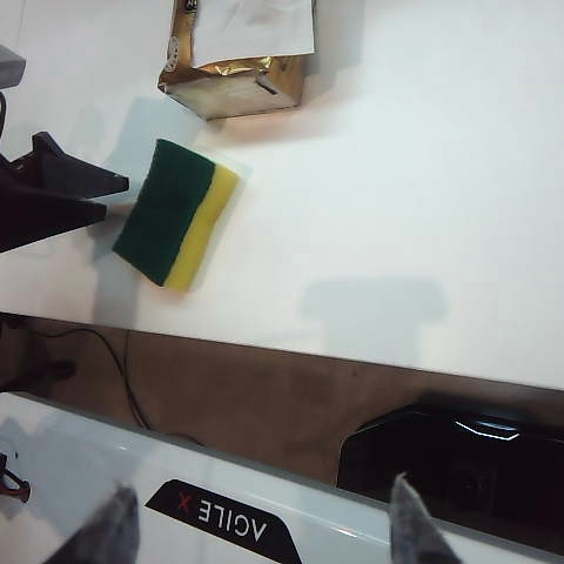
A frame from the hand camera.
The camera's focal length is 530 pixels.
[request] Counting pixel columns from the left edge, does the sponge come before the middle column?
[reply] yes
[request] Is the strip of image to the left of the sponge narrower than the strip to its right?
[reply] yes
